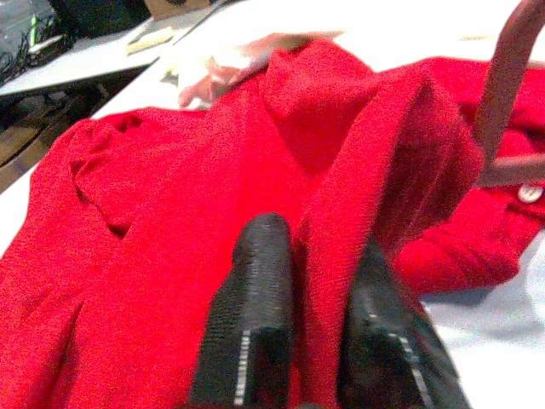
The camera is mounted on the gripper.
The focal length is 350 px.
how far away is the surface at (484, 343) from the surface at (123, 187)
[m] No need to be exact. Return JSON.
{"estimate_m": 0.30}
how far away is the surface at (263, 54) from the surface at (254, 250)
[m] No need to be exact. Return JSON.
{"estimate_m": 0.35}
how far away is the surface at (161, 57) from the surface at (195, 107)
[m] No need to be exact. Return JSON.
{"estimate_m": 0.35}
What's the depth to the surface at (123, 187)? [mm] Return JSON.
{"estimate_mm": 318}
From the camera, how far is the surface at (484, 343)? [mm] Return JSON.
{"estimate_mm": 173}
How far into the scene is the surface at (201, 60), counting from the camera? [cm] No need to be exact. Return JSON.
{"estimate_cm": 42}
